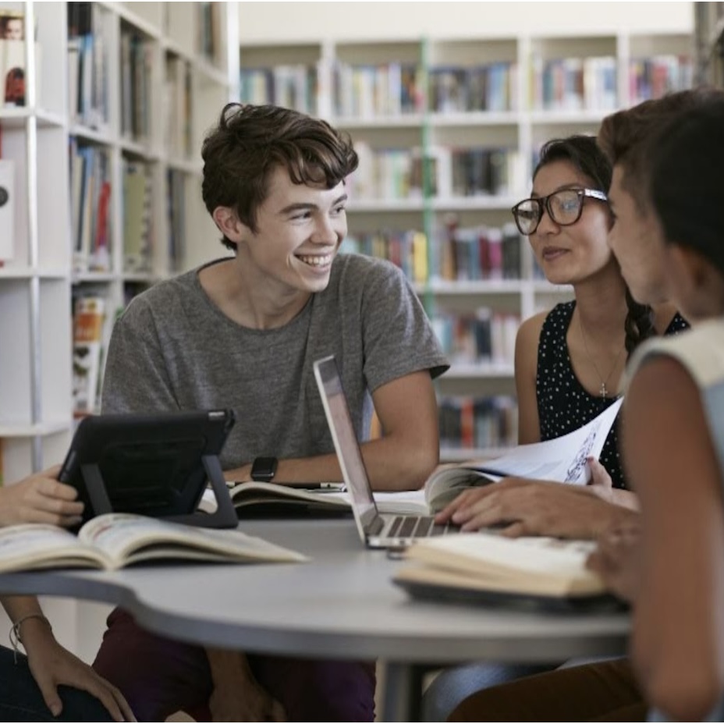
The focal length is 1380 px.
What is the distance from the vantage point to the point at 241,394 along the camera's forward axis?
2.26 metres

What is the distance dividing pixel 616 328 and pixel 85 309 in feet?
5.88

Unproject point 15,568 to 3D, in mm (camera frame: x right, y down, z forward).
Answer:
(-324, 194, 1294)

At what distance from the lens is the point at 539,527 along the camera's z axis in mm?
1372

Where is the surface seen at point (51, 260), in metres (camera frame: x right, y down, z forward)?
(-0.75, -0.24, 3.34)

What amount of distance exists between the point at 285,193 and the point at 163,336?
1.01 feet

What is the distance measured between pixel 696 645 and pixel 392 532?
0.65 metres

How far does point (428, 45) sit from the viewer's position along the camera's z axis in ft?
23.4

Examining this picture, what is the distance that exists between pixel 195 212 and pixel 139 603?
3.78 m

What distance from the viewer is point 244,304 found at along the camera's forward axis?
2.32 m

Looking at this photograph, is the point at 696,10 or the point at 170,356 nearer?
the point at 170,356

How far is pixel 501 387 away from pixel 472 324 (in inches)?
15.6

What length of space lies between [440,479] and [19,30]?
6.69 ft

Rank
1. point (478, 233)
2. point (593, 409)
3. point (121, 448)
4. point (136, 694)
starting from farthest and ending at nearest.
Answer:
point (478, 233), point (593, 409), point (136, 694), point (121, 448)

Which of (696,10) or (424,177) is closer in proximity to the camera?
(696,10)

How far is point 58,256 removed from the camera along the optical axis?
3330 mm

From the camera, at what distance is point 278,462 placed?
2.08 metres

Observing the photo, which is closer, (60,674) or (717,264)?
(717,264)

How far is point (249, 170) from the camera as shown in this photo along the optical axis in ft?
7.45

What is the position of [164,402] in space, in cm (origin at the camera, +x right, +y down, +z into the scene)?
(-32, 6, 222)

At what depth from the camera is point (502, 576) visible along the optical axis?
1089mm

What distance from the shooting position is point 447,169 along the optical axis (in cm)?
697

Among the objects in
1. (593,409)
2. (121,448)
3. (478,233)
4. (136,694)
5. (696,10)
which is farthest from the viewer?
(478,233)
